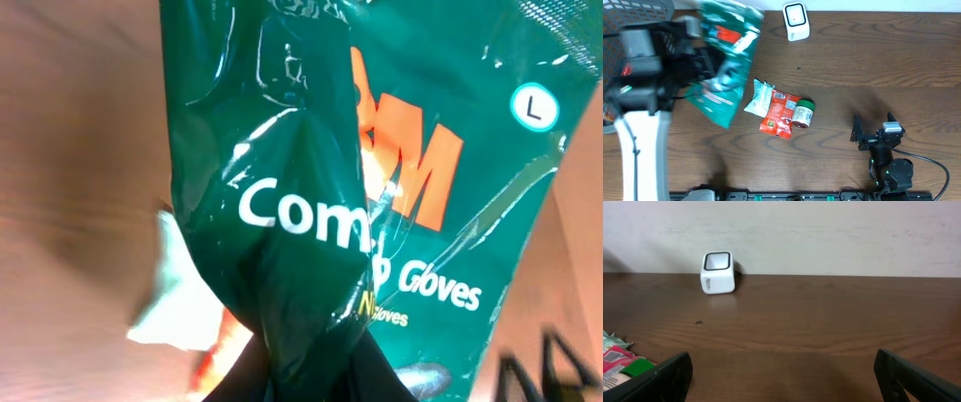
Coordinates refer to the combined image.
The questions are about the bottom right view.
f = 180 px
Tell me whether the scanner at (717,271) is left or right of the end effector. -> left
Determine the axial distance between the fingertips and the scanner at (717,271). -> 400 mm
